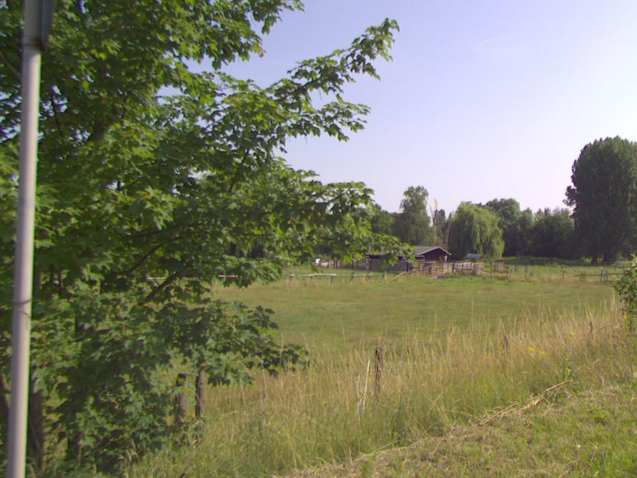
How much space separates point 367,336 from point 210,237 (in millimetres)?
18008

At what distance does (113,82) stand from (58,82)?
1.22 meters

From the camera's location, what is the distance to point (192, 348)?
21.5 meters

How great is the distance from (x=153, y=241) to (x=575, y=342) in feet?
17.2

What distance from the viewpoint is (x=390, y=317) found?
2983 centimetres

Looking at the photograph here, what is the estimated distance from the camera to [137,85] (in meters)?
4.70

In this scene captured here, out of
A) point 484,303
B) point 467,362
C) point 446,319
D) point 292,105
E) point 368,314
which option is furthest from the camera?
point 484,303

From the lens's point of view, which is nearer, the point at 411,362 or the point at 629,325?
the point at 629,325

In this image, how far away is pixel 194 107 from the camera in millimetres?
4620

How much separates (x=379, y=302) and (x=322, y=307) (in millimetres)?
4988

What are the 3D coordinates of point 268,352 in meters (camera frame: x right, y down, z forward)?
(-1.60, 3.56, 19.91)

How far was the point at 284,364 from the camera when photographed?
57.1 feet

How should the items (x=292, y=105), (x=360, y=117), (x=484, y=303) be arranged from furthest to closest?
(x=484, y=303) → (x=360, y=117) → (x=292, y=105)

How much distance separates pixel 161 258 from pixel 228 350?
15340 mm

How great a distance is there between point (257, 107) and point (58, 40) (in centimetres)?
309

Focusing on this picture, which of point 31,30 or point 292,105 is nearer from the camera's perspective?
point 31,30

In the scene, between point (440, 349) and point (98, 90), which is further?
point (440, 349)

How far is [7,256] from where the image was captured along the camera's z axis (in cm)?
417

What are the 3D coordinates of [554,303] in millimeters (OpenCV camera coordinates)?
(15093, 3948, 37885)

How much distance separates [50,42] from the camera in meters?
2.51

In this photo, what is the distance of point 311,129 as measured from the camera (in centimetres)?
598

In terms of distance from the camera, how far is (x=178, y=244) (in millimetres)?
5618

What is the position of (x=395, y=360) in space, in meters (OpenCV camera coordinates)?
(2.28, 3.42, 17.65)
